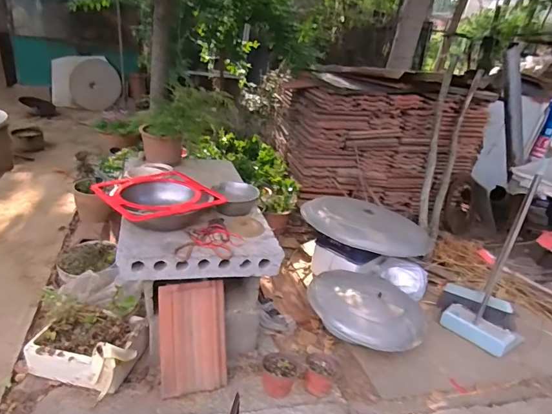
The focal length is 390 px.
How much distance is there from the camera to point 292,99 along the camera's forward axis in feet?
9.182

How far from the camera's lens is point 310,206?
6.397 ft

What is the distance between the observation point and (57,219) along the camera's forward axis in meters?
2.025

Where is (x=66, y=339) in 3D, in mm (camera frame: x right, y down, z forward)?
(-666, 420, 1173)

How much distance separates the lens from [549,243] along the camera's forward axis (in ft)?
7.012

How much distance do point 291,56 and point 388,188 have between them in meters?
1.085

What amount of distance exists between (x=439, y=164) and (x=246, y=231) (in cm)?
179.1

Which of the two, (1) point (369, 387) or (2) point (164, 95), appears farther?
(2) point (164, 95)

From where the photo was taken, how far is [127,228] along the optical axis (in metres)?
1.134

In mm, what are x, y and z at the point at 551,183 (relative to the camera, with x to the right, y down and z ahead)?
(1333, -112, 2028)

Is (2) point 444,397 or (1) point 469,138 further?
(1) point 469,138

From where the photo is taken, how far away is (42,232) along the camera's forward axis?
189.0cm

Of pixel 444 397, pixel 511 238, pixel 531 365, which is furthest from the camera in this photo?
pixel 531 365

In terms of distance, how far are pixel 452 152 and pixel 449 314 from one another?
120.7cm

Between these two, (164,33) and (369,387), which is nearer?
(369,387)

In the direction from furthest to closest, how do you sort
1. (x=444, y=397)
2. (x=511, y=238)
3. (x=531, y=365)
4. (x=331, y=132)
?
(x=331, y=132), (x=531, y=365), (x=511, y=238), (x=444, y=397)

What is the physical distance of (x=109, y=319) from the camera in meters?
1.268

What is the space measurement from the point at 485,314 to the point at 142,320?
4.399ft

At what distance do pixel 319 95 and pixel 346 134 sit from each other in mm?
290

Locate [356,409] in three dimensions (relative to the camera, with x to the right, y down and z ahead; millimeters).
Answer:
(249, 636, 1222)

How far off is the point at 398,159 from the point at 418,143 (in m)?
0.158

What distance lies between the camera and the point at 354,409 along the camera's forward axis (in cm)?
122.5

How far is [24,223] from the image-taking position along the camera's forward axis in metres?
1.944
